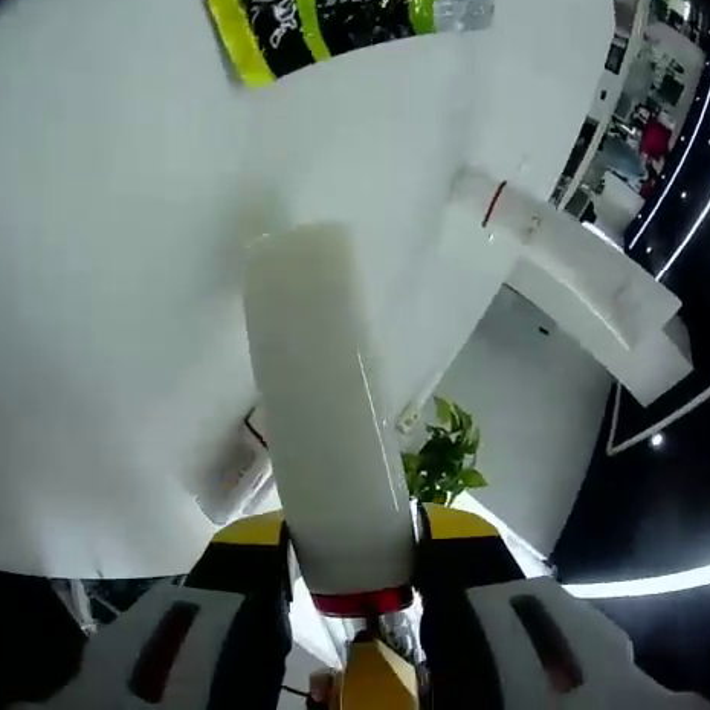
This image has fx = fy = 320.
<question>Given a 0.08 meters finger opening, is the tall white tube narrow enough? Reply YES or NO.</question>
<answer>YES</answer>
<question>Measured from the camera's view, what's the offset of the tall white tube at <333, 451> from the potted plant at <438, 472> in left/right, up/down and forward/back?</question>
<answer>Left by 0.275 meters; up by 0.305 meters; back by 0.833 meters</answer>
